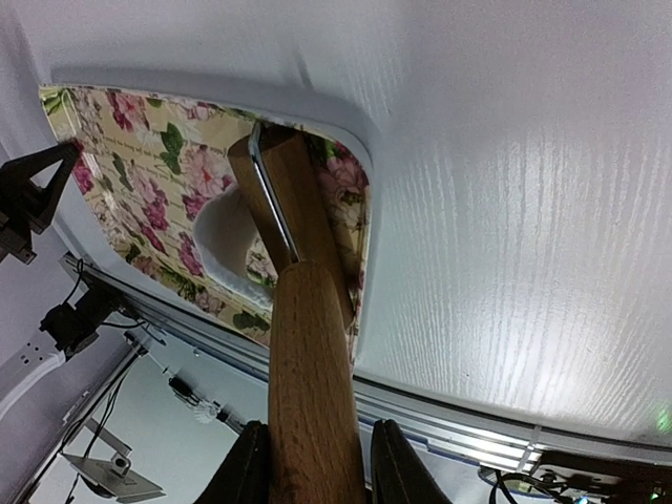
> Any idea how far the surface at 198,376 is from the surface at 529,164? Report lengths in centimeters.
Approx. 71.3 centimetres
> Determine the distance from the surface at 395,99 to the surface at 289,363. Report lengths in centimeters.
Approx. 9.1 centimetres
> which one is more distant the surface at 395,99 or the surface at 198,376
The surface at 198,376
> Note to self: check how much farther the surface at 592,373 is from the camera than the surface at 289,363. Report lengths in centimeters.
Approx. 5.2 centimetres
